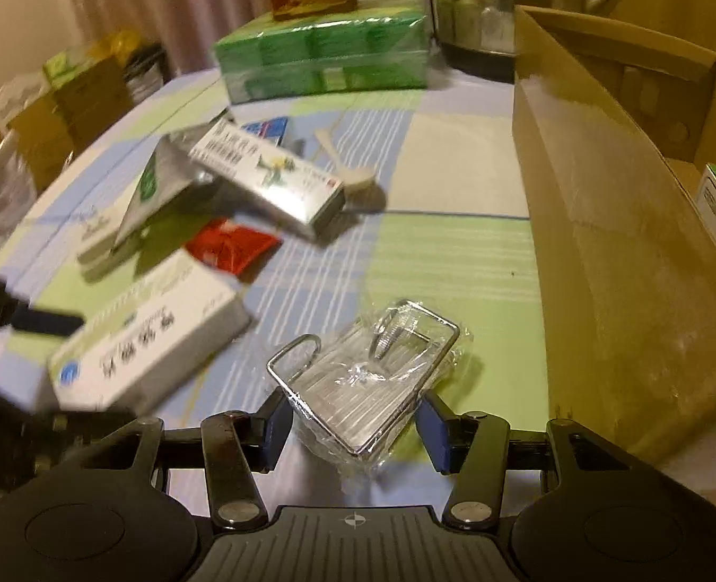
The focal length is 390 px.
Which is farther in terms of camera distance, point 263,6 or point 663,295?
point 263,6

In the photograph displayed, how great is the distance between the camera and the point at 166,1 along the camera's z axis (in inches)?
45.33

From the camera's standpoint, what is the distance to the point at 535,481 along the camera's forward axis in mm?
132

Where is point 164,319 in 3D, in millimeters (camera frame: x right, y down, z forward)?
(-106, 15, 198)

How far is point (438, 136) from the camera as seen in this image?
1.132 feet

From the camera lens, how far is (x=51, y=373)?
0.575 feet

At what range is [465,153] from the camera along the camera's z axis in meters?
0.320

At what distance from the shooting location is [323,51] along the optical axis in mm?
404

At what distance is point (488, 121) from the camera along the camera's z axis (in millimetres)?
358

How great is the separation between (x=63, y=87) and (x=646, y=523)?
1357 millimetres

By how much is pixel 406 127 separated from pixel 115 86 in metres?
1.260

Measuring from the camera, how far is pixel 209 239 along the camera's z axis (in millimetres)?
256

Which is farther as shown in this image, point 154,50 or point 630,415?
point 154,50

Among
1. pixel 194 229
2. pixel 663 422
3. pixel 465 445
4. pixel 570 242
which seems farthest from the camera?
pixel 194 229

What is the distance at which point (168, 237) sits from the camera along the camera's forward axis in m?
0.297

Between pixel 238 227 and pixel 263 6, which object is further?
pixel 263 6

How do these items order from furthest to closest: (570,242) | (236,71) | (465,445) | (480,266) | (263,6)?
1. (263,6)
2. (236,71)
3. (480,266)
4. (570,242)
5. (465,445)

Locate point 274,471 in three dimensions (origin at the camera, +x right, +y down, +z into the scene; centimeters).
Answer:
(-3.7, 8.1, 16.2)

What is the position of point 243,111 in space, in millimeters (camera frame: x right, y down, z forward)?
(-144, -229, 454)

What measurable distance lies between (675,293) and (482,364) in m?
0.131

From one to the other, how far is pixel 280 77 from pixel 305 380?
1.399 ft

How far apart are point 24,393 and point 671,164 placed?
0.588m
